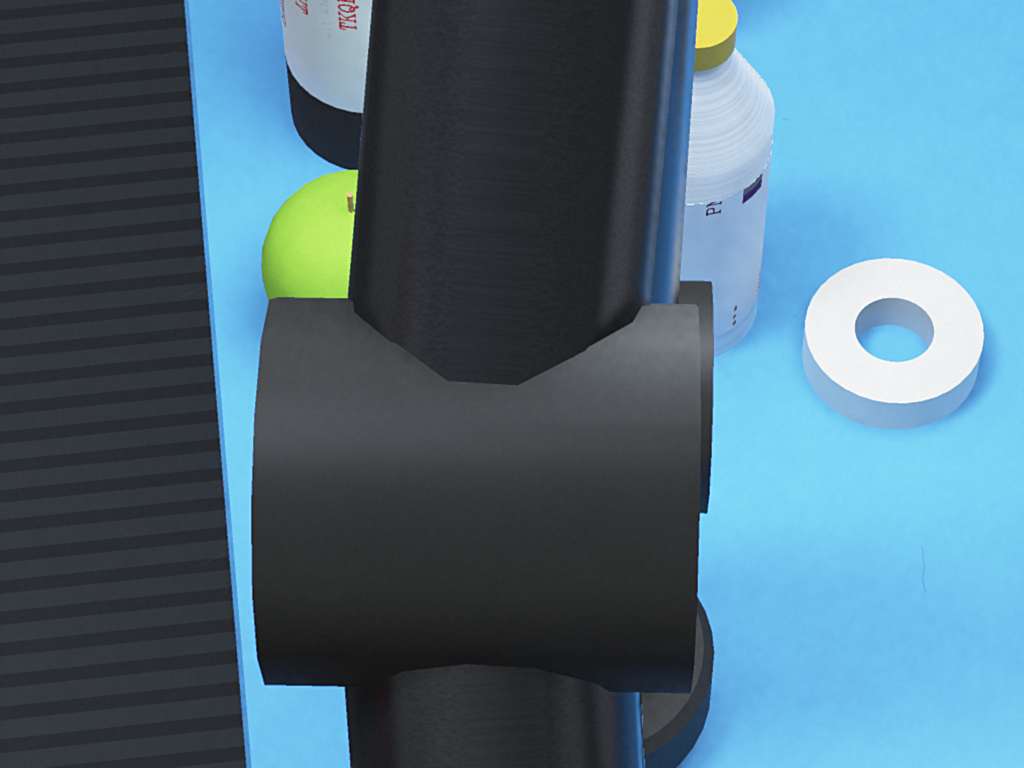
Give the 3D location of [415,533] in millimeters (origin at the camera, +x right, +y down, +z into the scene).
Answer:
(-18, 28, 609)

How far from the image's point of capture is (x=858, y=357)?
1.301 m

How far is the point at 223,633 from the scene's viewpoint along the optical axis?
197.1 cm

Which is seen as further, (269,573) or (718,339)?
(718,339)

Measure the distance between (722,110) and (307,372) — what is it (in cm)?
61.5

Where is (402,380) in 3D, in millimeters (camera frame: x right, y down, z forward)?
(-21, -1, 616)

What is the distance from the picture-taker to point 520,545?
60.9 centimetres

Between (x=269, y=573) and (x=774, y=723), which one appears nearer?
(x=269, y=573)

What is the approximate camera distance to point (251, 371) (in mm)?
1322

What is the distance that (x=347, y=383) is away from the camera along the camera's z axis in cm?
61.6

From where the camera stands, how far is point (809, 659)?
124.4 centimetres

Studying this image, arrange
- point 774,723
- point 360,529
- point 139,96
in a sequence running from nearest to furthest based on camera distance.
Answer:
point 360,529 → point 774,723 → point 139,96

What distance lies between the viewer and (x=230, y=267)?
1.352 meters

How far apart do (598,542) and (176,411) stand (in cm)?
147.2

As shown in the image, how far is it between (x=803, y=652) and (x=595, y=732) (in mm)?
617

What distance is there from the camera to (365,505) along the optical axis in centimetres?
60.8

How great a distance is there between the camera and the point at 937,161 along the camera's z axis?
1381mm

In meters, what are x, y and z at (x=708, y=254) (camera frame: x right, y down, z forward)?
(0.076, -0.050, 1.264)

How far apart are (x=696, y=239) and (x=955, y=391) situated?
127 millimetres

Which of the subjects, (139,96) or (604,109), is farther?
(139,96)

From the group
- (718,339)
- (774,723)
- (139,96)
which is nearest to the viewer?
(774,723)

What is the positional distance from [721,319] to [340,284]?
154mm
